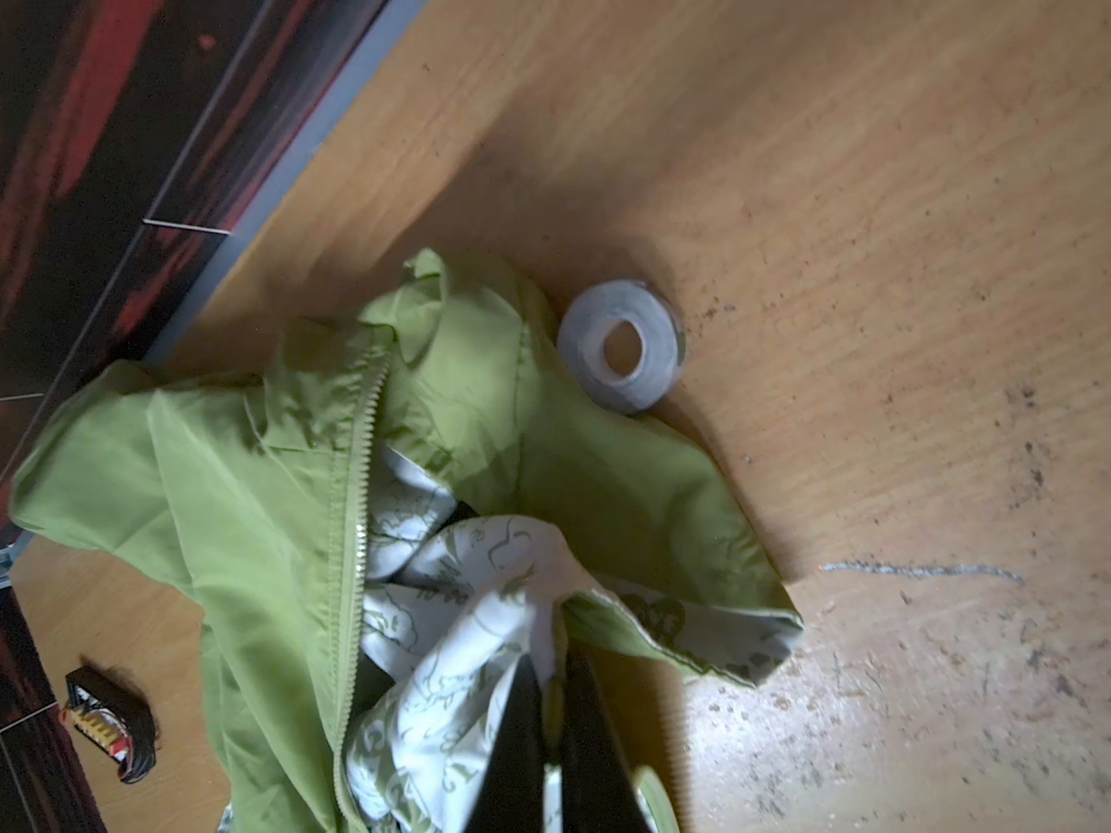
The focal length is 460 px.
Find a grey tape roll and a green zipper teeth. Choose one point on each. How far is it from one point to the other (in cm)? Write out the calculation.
Grey tape roll: at (616, 302), depth ≈ 19.9 cm
Green zipper teeth: at (362, 441), depth ≈ 20.1 cm
Difference across the image ≈ 12.3 cm
Depth difference = 20.1 − 19.9 = 0.2 cm
Total distance = √(difference across the image² + depth difference²) = √(12.3² + 0.2²) = 12.3 cm
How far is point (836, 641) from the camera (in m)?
0.205
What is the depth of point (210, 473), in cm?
24.5
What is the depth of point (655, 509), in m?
0.209
